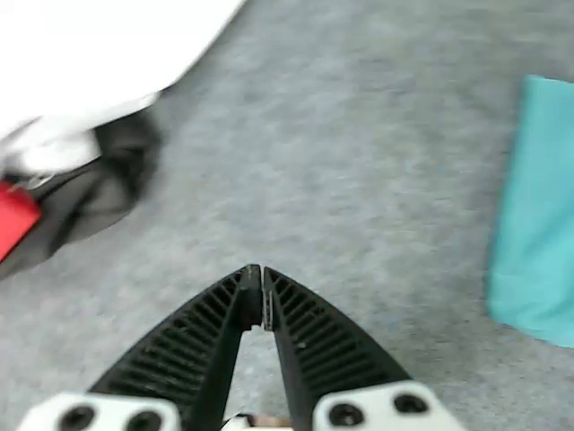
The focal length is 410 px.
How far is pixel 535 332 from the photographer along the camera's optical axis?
26.7cm

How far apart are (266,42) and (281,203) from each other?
0.089m

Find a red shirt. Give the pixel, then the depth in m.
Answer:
[13, 229], 0.177 m

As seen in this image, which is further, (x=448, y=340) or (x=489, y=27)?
(x=448, y=340)

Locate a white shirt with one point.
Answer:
(100, 53)

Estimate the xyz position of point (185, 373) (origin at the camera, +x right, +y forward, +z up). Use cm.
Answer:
(-1.9, 8.7, -3.4)

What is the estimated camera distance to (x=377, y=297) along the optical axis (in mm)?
262

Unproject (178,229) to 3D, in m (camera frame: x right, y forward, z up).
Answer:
(-0.060, 0.250, -0.011)

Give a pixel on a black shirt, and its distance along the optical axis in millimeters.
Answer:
(103, 184), 199 millimeters

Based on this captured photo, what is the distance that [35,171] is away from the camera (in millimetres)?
184

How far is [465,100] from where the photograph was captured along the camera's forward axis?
226 millimetres

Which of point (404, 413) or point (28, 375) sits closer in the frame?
point (404, 413)

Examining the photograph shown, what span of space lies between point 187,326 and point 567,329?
273 millimetres

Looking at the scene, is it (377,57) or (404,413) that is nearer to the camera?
(404,413)

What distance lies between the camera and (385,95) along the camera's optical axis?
225 mm

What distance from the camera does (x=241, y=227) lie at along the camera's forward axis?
249 mm

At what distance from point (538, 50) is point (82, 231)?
0.255 meters

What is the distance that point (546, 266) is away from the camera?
9.94 inches

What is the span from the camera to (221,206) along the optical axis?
0.805 ft

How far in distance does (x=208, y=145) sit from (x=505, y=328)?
0.222 meters
